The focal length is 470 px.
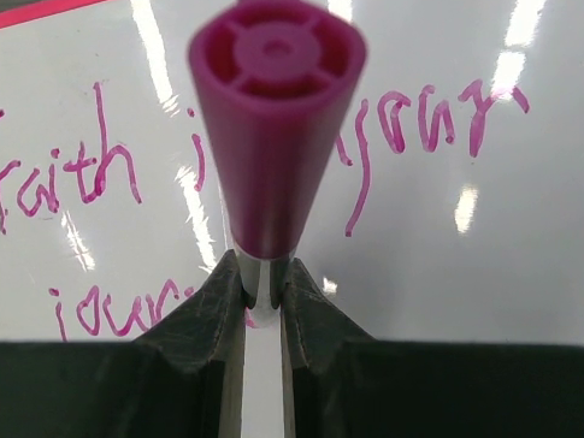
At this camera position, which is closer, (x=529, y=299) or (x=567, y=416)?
(x=567, y=416)

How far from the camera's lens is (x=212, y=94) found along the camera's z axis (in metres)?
0.05

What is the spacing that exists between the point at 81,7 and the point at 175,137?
6.3 centimetres

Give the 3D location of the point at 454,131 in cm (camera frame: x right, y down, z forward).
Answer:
(5.5, -3.0, 16.2)

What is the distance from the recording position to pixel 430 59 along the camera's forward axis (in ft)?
0.52

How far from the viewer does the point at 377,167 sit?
17.1 centimetres

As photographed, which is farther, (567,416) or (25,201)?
(25,201)

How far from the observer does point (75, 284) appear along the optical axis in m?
0.21

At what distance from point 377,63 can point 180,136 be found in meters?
0.08

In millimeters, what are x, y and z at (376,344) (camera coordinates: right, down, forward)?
(6, 9, 35)

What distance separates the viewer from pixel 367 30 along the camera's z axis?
16.0cm

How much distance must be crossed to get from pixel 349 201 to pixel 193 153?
6.4 cm

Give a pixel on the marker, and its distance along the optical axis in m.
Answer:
[275, 126], 0.047 m

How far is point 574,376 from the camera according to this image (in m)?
0.04

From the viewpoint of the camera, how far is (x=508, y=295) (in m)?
0.16

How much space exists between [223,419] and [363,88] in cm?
12.8

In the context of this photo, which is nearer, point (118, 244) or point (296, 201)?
point (296, 201)

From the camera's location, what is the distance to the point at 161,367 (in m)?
0.04
